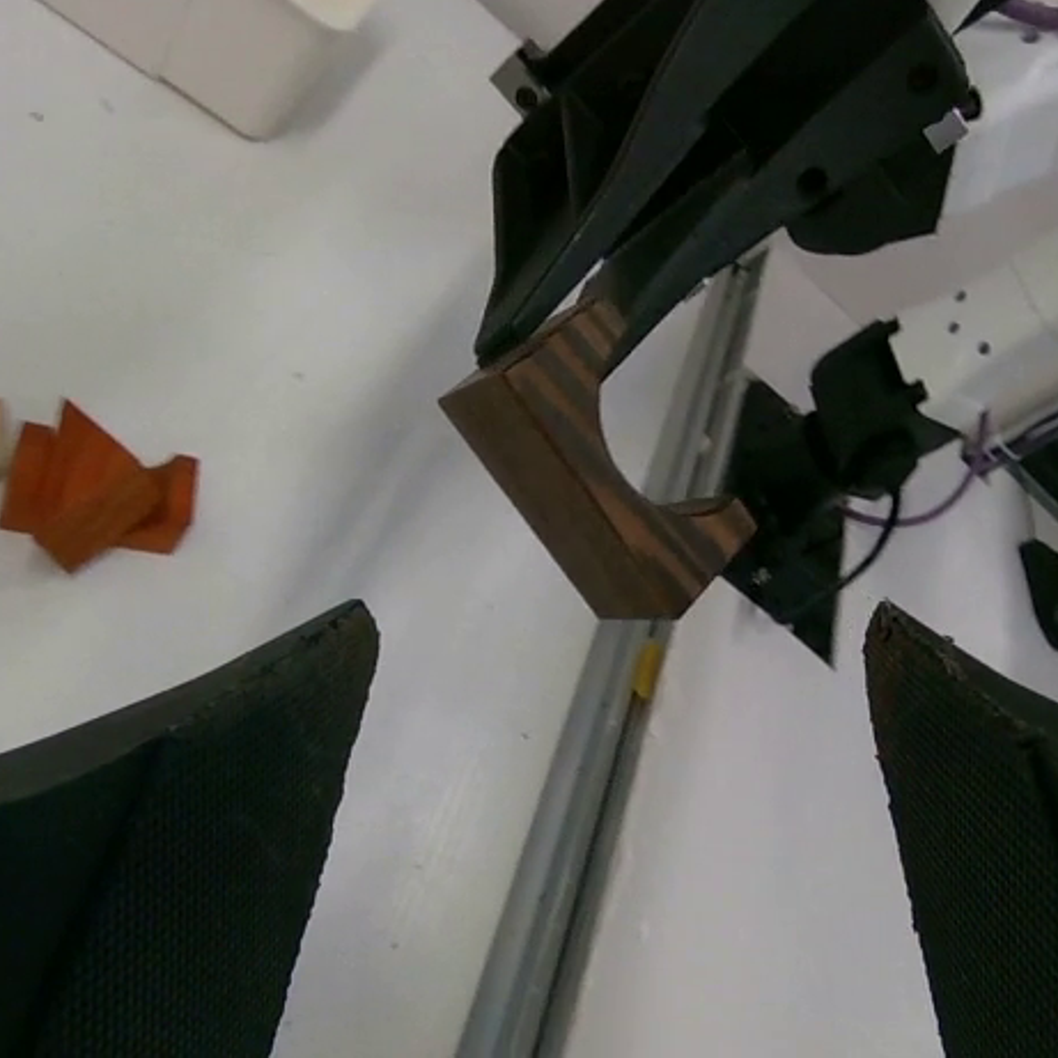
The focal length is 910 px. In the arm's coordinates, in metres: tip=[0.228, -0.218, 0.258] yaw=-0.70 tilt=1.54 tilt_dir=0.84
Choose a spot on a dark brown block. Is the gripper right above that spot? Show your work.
Dark brown block: pixel (641, 558)
Going straight down, the gripper lands at: (198, 904)
Offset right in the picture ≈ 0.014 m
Offset up in the picture ≈ 0.024 m
Picture right, in the arm's axes = (cos(yaw), sin(yaw)) = (cos(-0.70), sin(-0.70)) = (0.765, -0.644)
Picture up, in the arm's axes = (-sin(yaw), cos(yaw)) = (0.644, 0.765)
Move = offset right · picture right + offset up · picture up = 0.014 · (0.765, -0.644) + 0.024 · (0.644, 0.765) = (0.026, 0.009) m
Goal = tip + move = (0.228, -0.218) + (0.026, 0.009) = (0.254, -0.209) m
Distance to move = √(0.026² + 0.009²) = 0.028 m
Lined up (within 0.02 m)? 0.028 ≥ 0.02, so no
